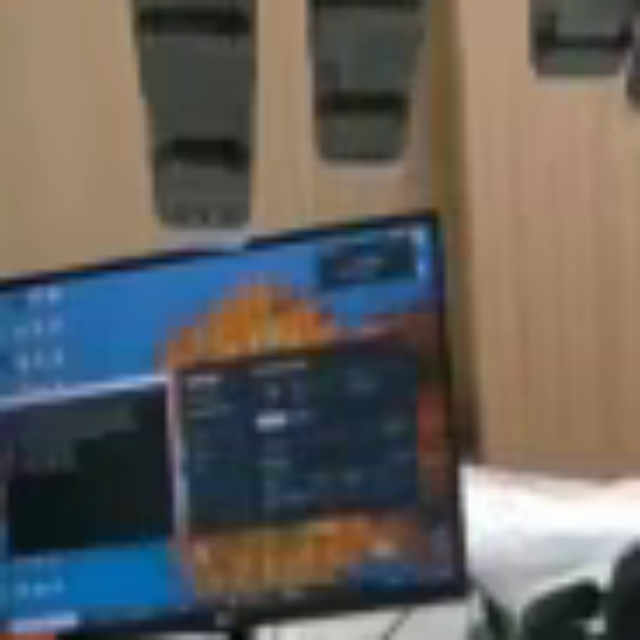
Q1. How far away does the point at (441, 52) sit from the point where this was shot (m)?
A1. Around 2.703 metres.

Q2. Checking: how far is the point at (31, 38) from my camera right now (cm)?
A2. Around 265.7 centimetres.

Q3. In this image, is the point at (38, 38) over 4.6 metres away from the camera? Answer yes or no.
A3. No.

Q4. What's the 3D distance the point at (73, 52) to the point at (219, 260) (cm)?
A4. Around 176.2 centimetres.

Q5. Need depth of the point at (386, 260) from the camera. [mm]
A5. Around 1060 millimetres.

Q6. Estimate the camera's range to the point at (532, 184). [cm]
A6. Around 257.4 centimetres.

